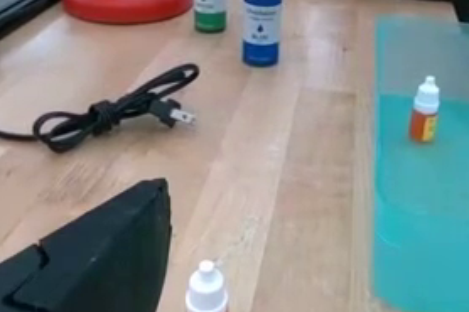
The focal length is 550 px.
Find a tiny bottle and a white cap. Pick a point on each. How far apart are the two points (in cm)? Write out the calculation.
Tiny bottle: pixel (425, 105), depth ≈ 40.8 cm
White cap: pixel (208, 295), depth ≈ 24.0 cm
Difference across the image ≈ 16.4 cm
Depth difference = 40.8 - 24.0 = 16.8 cm
Total distance = √(difference across the image² + depth difference²) = √(16.4² + 16.8²) = 23.5 cm
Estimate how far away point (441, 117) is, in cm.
46.0
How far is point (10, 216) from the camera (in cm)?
32.8
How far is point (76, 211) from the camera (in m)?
0.335
